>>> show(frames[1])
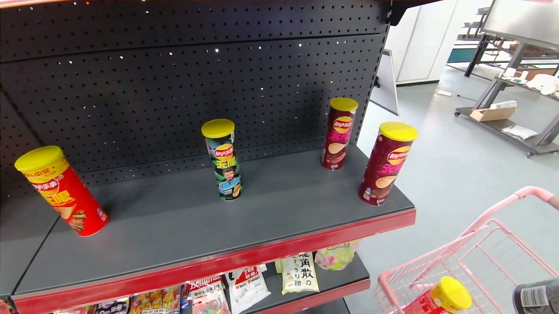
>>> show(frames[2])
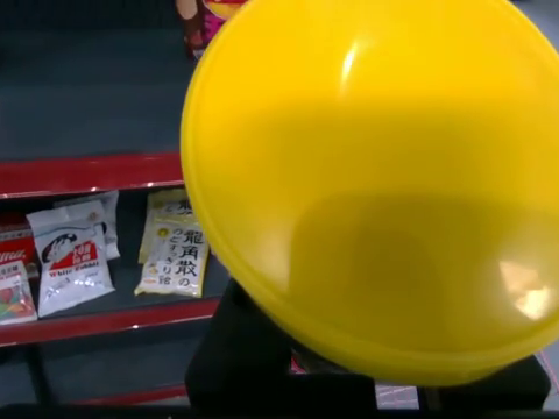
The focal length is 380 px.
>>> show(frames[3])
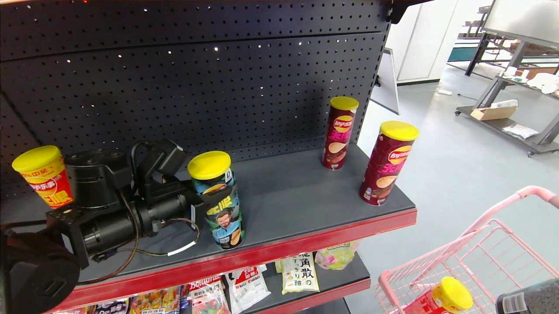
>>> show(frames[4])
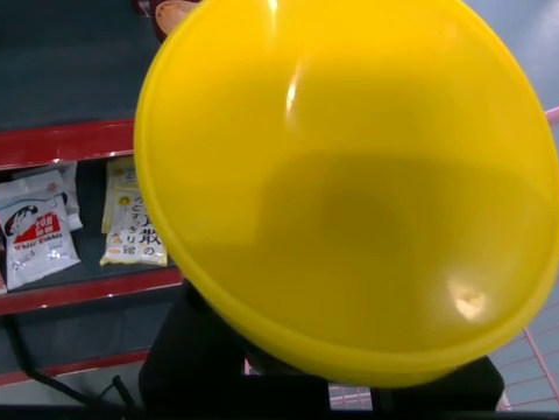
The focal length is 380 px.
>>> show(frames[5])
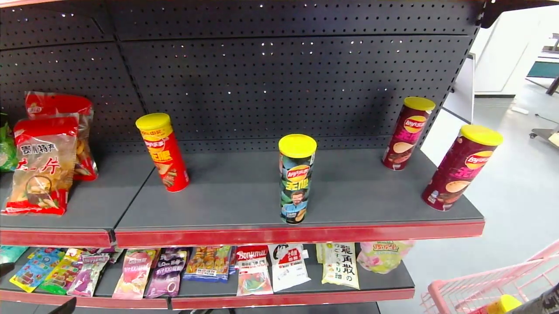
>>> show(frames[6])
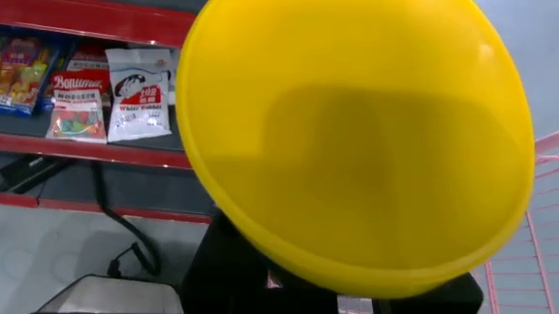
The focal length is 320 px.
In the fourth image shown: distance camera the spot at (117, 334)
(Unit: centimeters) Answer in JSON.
{"result_cm": 107.9}
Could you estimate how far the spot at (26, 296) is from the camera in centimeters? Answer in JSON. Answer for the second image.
{"result_cm": 78.7}
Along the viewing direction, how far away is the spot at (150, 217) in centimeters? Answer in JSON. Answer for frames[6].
{"result_cm": 110.4}
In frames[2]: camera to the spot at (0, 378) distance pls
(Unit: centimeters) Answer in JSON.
{"result_cm": 110.6}
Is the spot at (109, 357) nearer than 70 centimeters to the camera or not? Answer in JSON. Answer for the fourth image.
{"result": false}
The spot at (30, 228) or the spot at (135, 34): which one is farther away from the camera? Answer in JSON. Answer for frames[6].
{"result": "spot at (30, 228)"}
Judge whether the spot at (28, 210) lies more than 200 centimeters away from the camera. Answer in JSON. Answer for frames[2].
{"result": false}
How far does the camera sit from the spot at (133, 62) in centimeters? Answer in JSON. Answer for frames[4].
{"result_cm": 45.4}
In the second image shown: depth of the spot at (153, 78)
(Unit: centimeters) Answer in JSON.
{"result_cm": 55.2}
